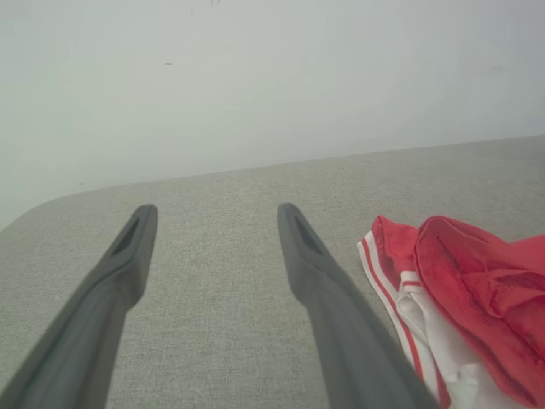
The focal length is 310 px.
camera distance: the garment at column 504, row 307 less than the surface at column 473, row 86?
Yes.
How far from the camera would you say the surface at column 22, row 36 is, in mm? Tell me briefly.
It's about 495 millimeters away.
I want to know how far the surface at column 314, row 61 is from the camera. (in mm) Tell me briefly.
Its depth is about 593 millimeters.
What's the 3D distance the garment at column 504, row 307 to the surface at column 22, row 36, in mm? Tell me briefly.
Around 785 millimeters, point to point.
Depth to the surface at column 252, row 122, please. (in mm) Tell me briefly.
Approximately 639 millimeters.
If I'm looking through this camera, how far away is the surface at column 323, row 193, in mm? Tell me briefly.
Somewhere near 388 millimeters.
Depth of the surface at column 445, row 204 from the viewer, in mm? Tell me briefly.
Roughly 346 millimeters.
